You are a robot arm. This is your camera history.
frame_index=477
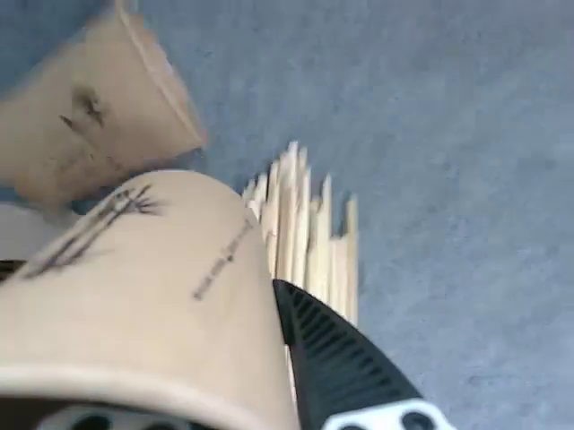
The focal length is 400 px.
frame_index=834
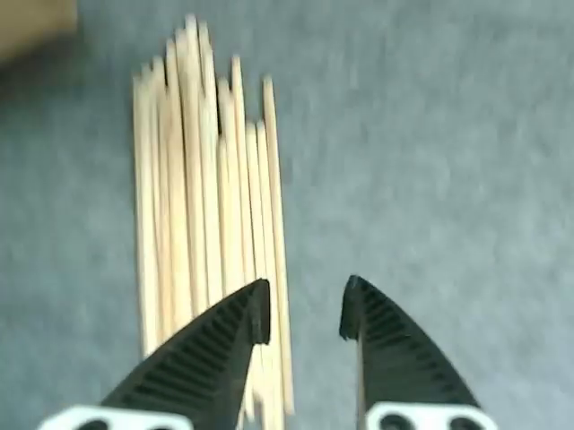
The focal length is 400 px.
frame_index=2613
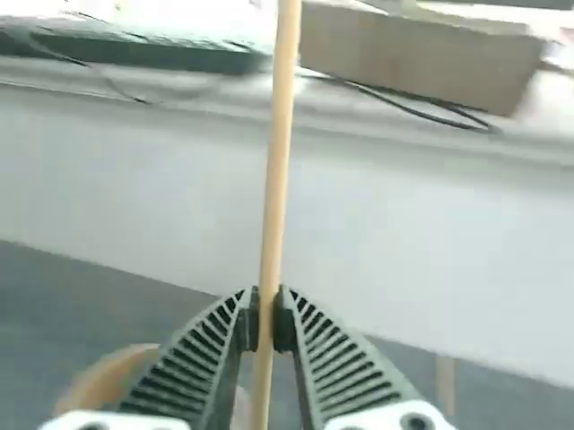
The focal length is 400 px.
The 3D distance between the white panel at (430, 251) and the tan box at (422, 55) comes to 183 mm.
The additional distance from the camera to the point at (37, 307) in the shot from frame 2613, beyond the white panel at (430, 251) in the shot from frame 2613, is 102 mm.
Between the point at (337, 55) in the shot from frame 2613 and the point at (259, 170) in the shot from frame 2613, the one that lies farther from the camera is the point at (259, 170) in the shot from frame 2613.
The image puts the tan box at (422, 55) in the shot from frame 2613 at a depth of 272 mm.
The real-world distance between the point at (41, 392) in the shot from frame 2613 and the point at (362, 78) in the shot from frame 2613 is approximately 409 mm.
